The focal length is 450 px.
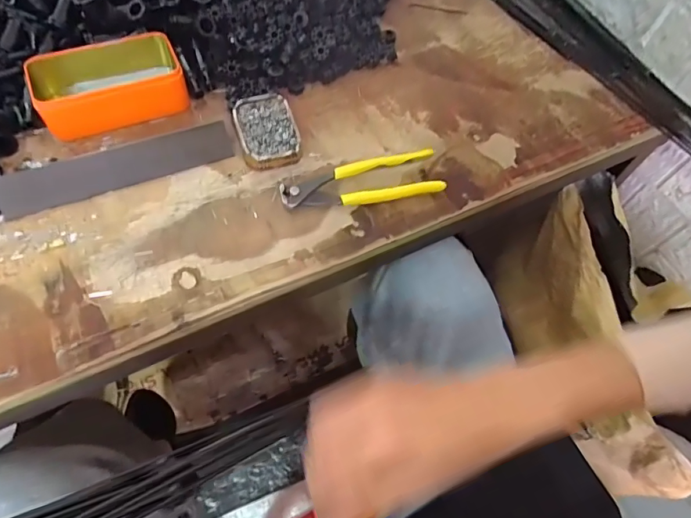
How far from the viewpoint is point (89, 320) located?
0.380 meters

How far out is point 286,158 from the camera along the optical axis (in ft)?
1.507

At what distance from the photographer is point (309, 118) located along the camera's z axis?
20.20 inches

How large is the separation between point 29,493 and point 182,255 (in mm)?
228

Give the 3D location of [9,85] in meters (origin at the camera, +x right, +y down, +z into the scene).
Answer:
(-0.348, -0.180, 0.467)

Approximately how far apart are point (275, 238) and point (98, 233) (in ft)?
0.534

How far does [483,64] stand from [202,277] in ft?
1.437

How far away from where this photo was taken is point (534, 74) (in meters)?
0.561

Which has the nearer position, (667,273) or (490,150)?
(490,150)

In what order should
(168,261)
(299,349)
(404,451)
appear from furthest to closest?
1. (299,349)
2. (168,261)
3. (404,451)

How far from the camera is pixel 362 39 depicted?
1.801 ft

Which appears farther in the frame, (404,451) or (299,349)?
(299,349)

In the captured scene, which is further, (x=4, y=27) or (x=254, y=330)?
(x=254, y=330)

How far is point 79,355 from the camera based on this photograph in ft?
1.194

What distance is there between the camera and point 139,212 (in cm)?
43.3

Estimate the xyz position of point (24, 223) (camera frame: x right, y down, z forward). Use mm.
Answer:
(-298, -33, 417)

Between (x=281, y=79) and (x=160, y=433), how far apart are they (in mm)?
684

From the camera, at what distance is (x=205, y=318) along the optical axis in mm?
392

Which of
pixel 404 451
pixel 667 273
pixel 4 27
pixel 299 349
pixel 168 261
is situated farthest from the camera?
pixel 299 349

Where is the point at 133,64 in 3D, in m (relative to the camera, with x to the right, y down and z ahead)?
(-0.233, -0.214, 0.496)

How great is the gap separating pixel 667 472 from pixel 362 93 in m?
0.543

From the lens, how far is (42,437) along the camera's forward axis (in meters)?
0.528

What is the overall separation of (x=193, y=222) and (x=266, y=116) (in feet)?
0.470
